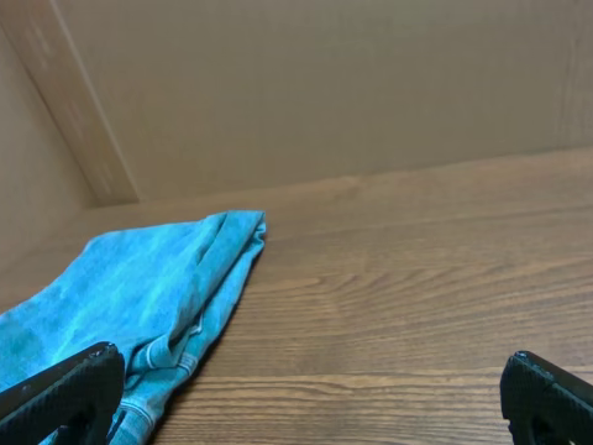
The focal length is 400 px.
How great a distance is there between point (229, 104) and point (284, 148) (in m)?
0.104

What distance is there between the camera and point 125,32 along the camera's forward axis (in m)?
0.567

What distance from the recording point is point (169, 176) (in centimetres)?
68.0

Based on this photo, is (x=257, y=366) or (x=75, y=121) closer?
(x=257, y=366)

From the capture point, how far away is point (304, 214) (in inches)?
21.34

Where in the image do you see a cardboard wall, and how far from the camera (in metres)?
(352, 87), 0.552 metres

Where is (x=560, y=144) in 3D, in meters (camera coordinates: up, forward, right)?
(0.110, 0.540, 0.369)

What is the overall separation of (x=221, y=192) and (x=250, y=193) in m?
0.057

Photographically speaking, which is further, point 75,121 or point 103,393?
point 75,121

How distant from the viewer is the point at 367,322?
1.122 ft

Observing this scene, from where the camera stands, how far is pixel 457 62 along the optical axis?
20.21 inches

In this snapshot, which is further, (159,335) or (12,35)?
(12,35)

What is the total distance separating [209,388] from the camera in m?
0.318

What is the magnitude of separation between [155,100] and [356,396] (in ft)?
1.702

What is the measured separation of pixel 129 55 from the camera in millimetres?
584

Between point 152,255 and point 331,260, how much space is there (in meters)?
0.198

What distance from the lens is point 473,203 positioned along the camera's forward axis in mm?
470

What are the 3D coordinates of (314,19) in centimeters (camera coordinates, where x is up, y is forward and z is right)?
(26.3, 51.8, 2.4)
